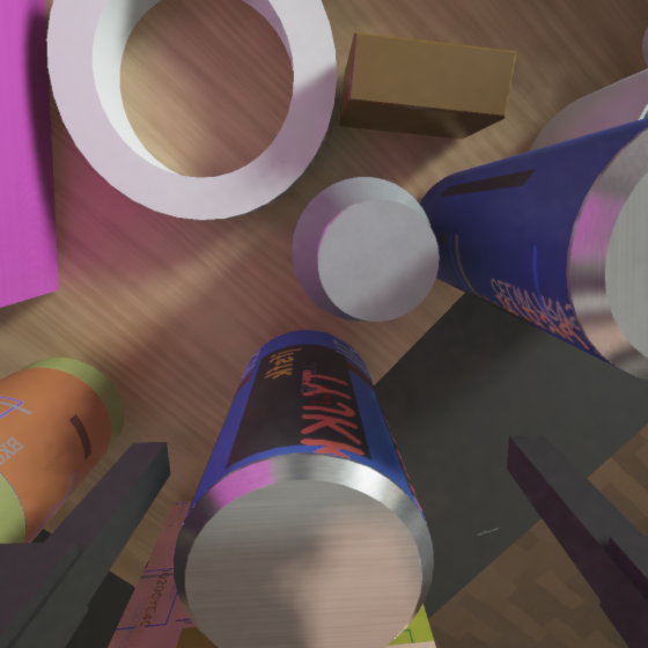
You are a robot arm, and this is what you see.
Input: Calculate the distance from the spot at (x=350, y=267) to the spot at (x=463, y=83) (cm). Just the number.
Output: 9.2
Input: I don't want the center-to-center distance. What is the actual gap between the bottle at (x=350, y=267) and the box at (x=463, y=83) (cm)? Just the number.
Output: 2.7
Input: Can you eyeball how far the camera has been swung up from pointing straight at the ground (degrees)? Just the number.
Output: 14
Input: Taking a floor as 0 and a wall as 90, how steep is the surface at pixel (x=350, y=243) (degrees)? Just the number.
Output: 0
